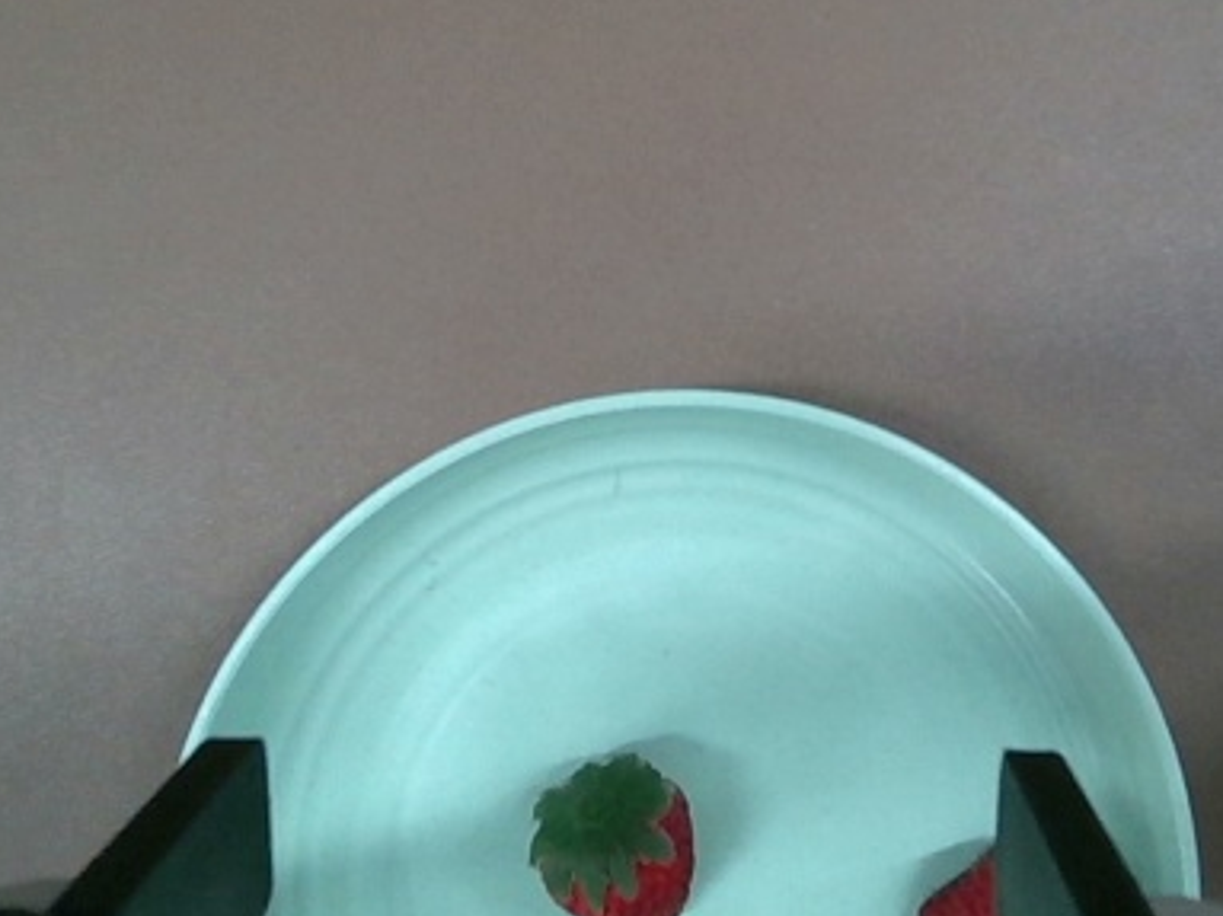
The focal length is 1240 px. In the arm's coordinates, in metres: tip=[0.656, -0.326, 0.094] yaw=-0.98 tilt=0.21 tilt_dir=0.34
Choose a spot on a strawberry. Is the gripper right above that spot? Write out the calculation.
Strawberry: pixel (614, 844)
Going straight down, the gripper lands at: (642, 698)
Offset right in the image ≈ -0.005 m
Offset up in the image ≈ -0.022 m
Image right, in the arm's axes = (cos(yaw), sin(yaw)) = (cos(-0.98), sin(-0.98)) = (0.557, -0.830)
Image up, in the arm's axes = (-sin(yaw), cos(yaw)) = (0.830, 0.557)
Move = offset right × image right + offset up × image up = -0.005 × (0.557, -0.830) + (-0.022) × (0.830, 0.557) = (-0.021, -0.008) m
New position = tip + move = (0.656, -0.326) + (-0.021, -0.008) = (0.635, -0.334) m
Distance to move = √((-0.021)² + (-0.008)²) = 0.022 m
Lined up (within 0.02 m)? 0.022 ≥ 0.02, so no
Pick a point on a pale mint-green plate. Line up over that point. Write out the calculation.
Pale mint-green plate: pixel (742, 588)
Going straight down, the gripper lands at: (642, 698)
Offset right in the image ≈ 0.021 m
Offset up in the image ≈ 0.023 m
Image right, in the arm's axes = (cos(yaw), sin(yaw)) = (cos(-0.98), sin(-0.98)) = (0.557, -0.830)
Image up, in the arm's axes = (-sin(yaw), cos(yaw)) = (0.830, 0.557)
Move = offset right × image right + offset up × image up = 0.021 × (0.557, -0.830) + 0.023 × (0.830, 0.557) = (0.031, -0.005) m
New position = tip + move = (0.656, -0.326) + (0.031, -0.005) = (0.687, -0.331) m
Distance to move = √(0.031² + (-0.005)²) = 0.031 m
Lined up before moving (within 0.02 m)? 0.031 ≥ 0.02, so no
